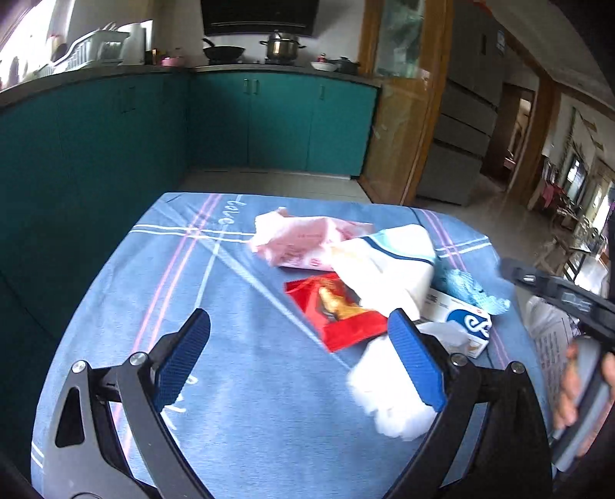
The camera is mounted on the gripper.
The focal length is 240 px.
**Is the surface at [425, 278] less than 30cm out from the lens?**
yes

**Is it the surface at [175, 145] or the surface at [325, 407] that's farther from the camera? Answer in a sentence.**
When the surface at [175, 145] and the surface at [325, 407] are compared by camera distance, the farther is the surface at [175, 145].

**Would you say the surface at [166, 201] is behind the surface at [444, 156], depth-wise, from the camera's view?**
no

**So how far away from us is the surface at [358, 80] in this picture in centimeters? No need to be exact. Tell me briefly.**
The surface at [358, 80] lies at roughly 125cm from the camera.

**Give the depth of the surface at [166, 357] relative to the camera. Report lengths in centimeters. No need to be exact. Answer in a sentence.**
From the viewpoint of this photo, the surface at [166, 357] is 7cm away.

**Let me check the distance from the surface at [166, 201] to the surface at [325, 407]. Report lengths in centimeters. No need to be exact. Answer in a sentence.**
The vector from the surface at [166, 201] to the surface at [325, 407] has a length of 35cm.

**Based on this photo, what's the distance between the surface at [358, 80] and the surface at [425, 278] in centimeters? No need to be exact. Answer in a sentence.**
Measured in 3D, the distance from the surface at [358, 80] to the surface at [425, 278] is 160cm.

